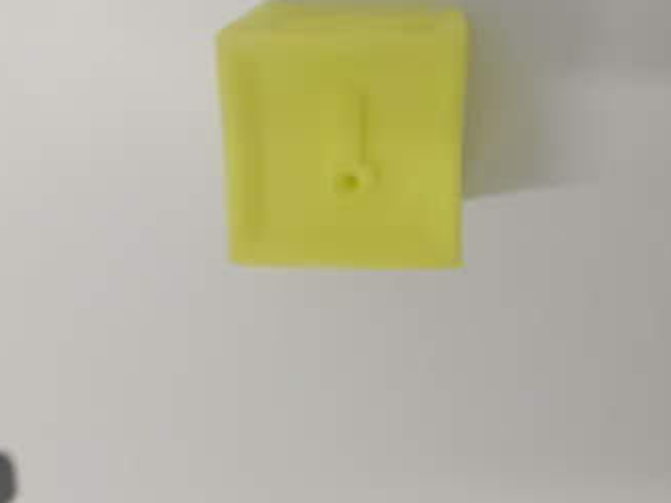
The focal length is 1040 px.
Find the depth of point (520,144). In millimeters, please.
From where the picture was taken, point (520,144) is about 278 mm away.
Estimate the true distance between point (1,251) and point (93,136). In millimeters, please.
The distance separating point (1,251) and point (93,136) is roughly 44 mm.
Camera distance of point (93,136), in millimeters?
The camera sees point (93,136) at a depth of 290 mm.
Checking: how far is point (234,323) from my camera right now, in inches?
The camera sees point (234,323) at a depth of 11.9 in.
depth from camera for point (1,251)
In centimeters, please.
The z-distance from the camera to point (1,251) is 30.3 cm.
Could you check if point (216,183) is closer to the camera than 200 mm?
Nope
